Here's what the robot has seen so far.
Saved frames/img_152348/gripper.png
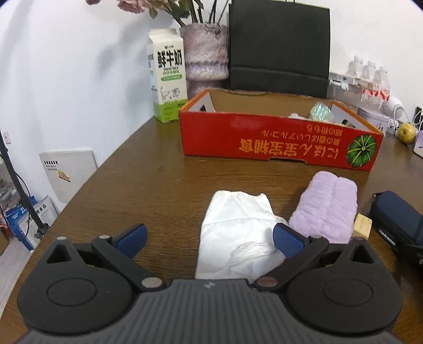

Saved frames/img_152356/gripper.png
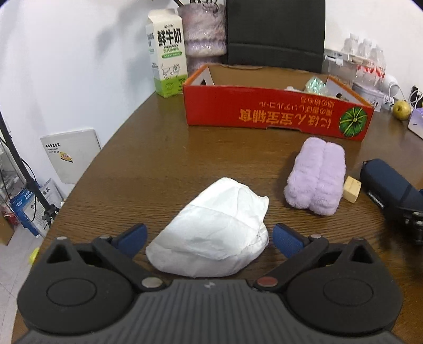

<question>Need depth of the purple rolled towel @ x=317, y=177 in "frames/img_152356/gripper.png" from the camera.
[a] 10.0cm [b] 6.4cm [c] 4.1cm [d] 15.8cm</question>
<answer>d</answer>
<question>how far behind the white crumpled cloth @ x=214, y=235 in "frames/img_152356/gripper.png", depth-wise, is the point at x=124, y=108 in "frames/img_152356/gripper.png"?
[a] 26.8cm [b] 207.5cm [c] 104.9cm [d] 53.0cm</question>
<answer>d</answer>
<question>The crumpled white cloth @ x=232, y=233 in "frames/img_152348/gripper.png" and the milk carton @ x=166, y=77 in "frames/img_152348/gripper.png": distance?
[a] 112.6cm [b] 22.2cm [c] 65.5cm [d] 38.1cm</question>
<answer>d</answer>
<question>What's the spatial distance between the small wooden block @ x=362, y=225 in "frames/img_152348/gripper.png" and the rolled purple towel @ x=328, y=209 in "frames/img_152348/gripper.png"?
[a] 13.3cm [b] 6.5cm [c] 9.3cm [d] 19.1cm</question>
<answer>b</answer>
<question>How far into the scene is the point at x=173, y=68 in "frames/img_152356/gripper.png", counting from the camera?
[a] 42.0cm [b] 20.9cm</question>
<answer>a</answer>
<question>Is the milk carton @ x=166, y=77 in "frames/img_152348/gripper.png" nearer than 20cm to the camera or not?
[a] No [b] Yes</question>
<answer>a</answer>
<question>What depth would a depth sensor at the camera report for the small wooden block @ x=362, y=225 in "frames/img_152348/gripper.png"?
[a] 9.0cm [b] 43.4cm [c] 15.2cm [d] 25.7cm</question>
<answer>c</answer>
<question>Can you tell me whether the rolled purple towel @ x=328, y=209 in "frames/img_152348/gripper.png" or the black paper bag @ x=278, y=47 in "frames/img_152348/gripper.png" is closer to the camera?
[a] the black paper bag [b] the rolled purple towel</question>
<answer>b</answer>
